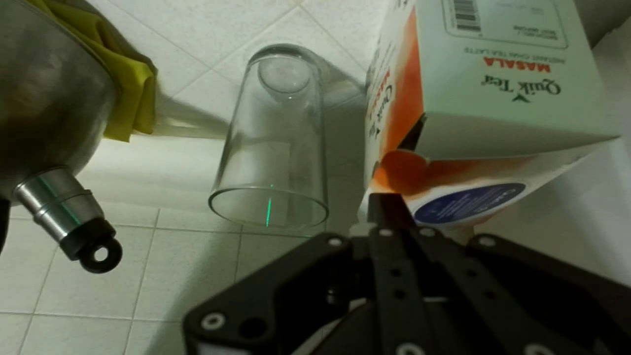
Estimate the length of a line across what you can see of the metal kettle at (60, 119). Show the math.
Actual size ~ 15.8 cm
Edges: (60, 25), (60, 248)
Apparent size = 248 - 25 = 223 px
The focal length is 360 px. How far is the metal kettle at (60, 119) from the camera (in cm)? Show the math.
Distance from the camera = focal length * actual size / apparent size = 360 * 15.8 / 223 = 25.5 cm
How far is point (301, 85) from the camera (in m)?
0.30
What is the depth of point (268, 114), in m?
0.27
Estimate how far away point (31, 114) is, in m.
0.25
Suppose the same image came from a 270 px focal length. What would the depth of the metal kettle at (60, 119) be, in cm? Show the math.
Distance from the camera = focal length * actual size / apparent size = 270 * 15.8 / 223 = 19.1 cm
